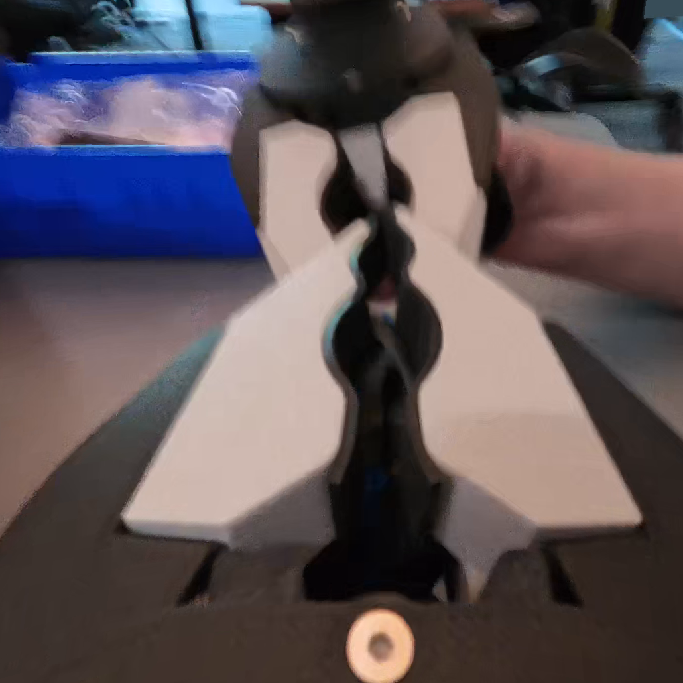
how far is the surface at (507, 341) from the surface at (380, 336) in real life
Measure in millimeters.
Answer:
41 mm
If I'm looking through this camera, how far away is the surface at (240, 489), in millimeters?
Answer:
72 mm
Report the depth value at the surface at (63, 244). Measure in millimeters.
Answer:
439 mm
At what distance from the camera does the surface at (343, 459) appear, in millimeters?
Answer:
74 mm
Is the camera closer to the surface at (507, 341) than to the surface at (372, 164)? Reply YES or NO.
Answer:
YES
Figure out whether the surface at (264, 156) or the surface at (380, 336) is nearer the camera.
Answer:
the surface at (380, 336)
How far apart, point to point, are the surface at (343, 459) and the surface at (63, 244), in millimeters?
Answer:
437 mm
How far is the surface at (372, 164) away from the surface at (240, 489), in millimeters?
Answer:
150 mm
